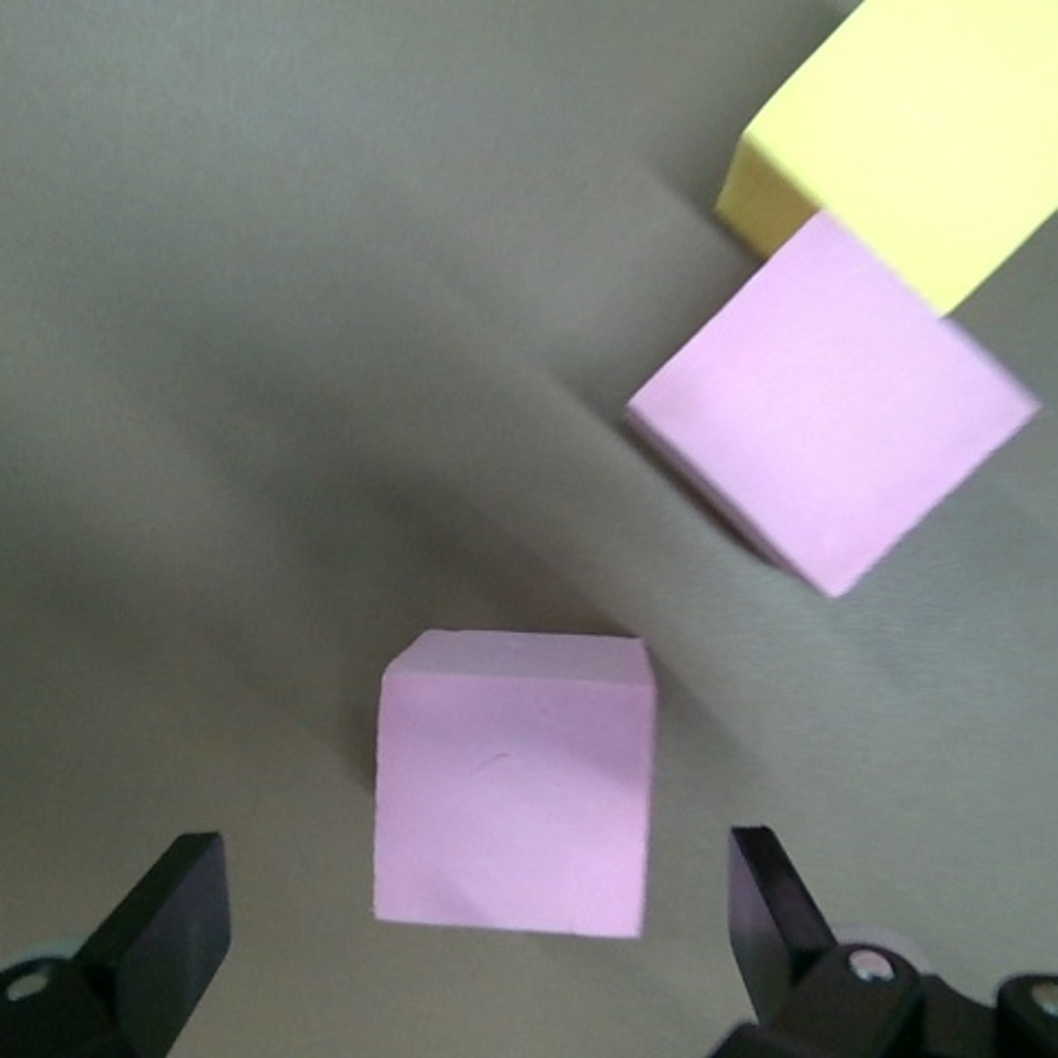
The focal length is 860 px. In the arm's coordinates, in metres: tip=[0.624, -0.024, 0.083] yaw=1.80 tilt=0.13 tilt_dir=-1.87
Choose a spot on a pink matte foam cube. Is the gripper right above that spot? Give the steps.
Pink matte foam cube: pixel (514, 732)
Going straight down, the gripper lands at: (502, 786)
Offset right in the image ≈ 0.003 m
Offset up in the image ≈ 0.013 m
Image right, in the arm's axes = (cos(yaw), sin(yaw)) = (cos(1.80), sin(1.80)) = (-0.227, 0.974)
Image up, in the arm's axes = (-sin(yaw), cos(yaw)) = (-0.974, -0.227)
Move = offset right * image right + offset up * image up = 0.003 * (-0.227, 0.974) + 0.013 * (-0.974, -0.227) = (-0.013, 0.000) m
Target = tip + move = (0.624, -0.024) + (-0.013, 0.000) = (0.611, -0.024) m
Distance to move = sqrt((-0.013)^2 + 0.000^2) = 0.013 m
Lined up (within 0.02 m)? 0.013 < 0.02, so yes
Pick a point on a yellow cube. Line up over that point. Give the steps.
Yellow cube: pixel (944, 122)
Going straight down, the gripper lands at: (502, 786)
Offset right in the image ≈ 0.095 m
Offset up in the image ≈ 0.144 m
Image right, in the arm's axes = (cos(yaw), sin(yaw)) = (cos(1.80), sin(1.80)) = (-0.227, 0.974)
Image up, in the arm's axes = (-sin(yaw), cos(yaw)) = (-0.974, -0.227)
Move = offset right * image right + offset up * image up = 0.095 * (-0.227, 0.974) + 0.144 * (-0.974, -0.227) = (-0.162, 0.060) m
Target = tip + move = (0.624, -0.024) + (-0.162, 0.060) = (0.462, 0.036) m
Distance to move = sqrt((-0.162)^2 + 0.060^2) = 0.173 m
Already lined up (within 0.02 m)? 0.173 >= 0.02, so no
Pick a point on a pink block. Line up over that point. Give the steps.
Pink block: pixel (827, 408)
Going straight down, the gripper lands at: (502, 786)
Offset right in the image ≈ 0.072 m
Offset up in the image ≈ 0.085 m
Image right, in the arm's axes = (cos(yaw), sin(yaw)) = (cos(1.80), sin(1.80)) = (-0.227, 0.974)
Image up, in the arm's axes = (-sin(yaw), cos(yaw)) = (-0.974, -0.227)
Move = offset right * image right + offset up * image up = 0.072 * (-0.227, 0.974) + 0.085 * (-0.974, -0.227) = (-0.099, 0.051) m
Target = tip + move = (0.624, -0.024) + (-0.099, 0.051) = (0.525, 0.027) m
Distance to move = sqrt((-0.099)^2 + 0.051^2) = 0.111 m
Already lined up (within 0.02 m)? 0.111 >= 0.02, so no
